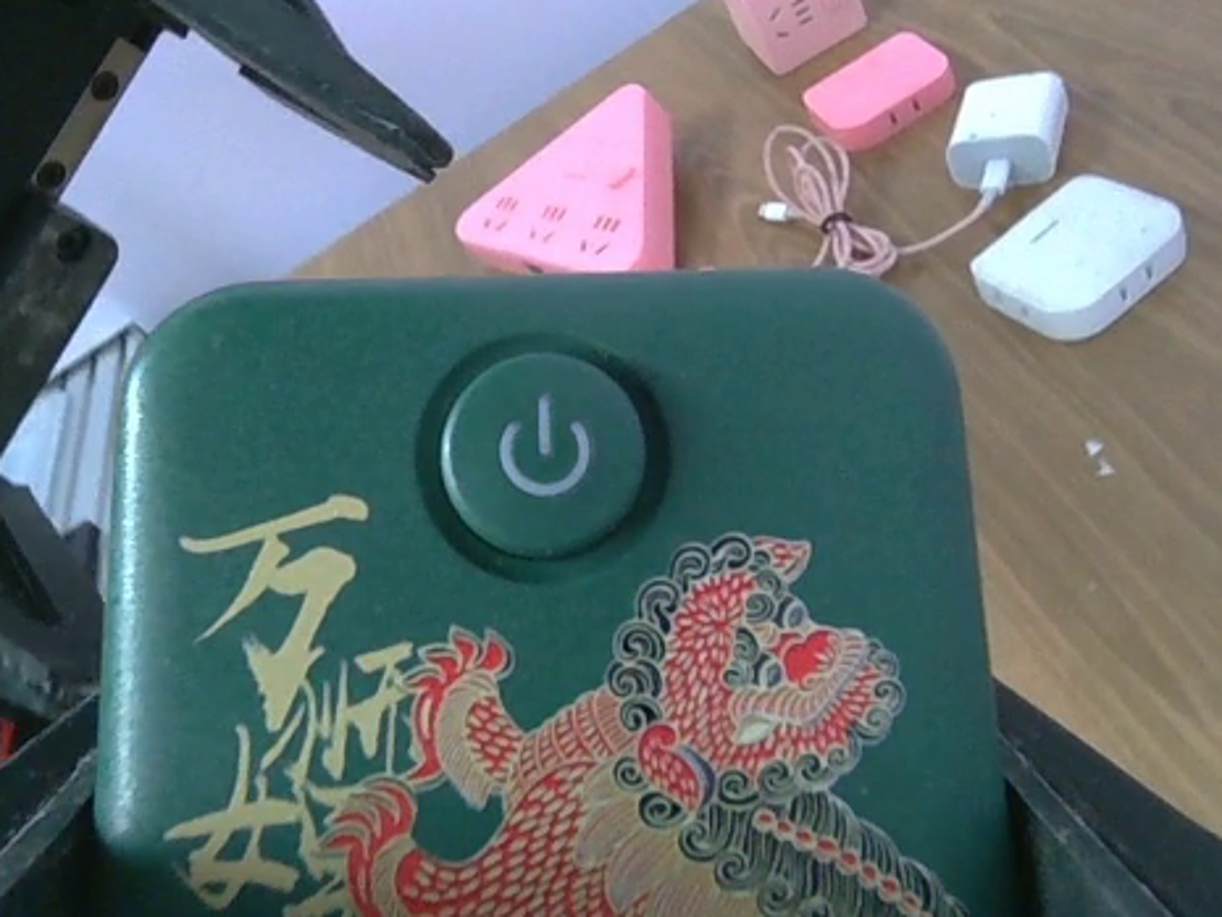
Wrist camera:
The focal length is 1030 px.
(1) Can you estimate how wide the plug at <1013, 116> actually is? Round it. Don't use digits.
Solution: Four centimetres
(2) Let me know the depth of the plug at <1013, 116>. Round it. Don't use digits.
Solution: Forty-three centimetres
